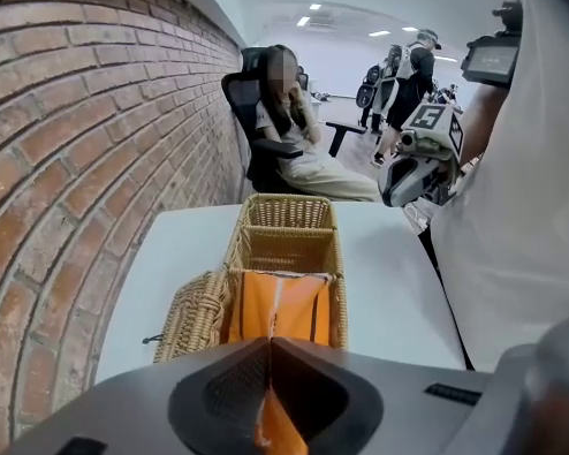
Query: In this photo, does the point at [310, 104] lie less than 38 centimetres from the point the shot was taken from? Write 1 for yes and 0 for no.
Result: 0
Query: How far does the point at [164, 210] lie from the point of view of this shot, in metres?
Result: 0.442 metres
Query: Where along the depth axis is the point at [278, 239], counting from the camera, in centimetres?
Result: 23.2 centimetres
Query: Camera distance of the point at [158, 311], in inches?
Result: 8.5 inches
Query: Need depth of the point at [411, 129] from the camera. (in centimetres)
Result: 24.1 centimetres
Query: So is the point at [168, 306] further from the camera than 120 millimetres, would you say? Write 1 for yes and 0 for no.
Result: 1
